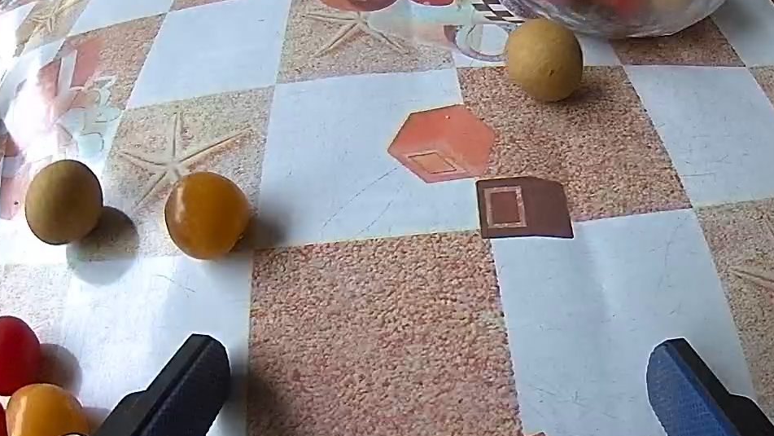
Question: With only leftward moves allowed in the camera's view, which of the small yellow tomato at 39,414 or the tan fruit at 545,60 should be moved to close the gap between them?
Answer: the tan fruit

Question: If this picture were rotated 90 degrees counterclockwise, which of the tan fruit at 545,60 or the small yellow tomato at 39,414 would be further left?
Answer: the tan fruit

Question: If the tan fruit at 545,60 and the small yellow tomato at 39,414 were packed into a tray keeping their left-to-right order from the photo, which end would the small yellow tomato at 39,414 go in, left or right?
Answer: left

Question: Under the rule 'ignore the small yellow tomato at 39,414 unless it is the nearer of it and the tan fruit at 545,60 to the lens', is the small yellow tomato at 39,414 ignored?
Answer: no

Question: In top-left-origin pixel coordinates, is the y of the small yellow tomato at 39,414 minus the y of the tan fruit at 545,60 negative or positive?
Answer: positive

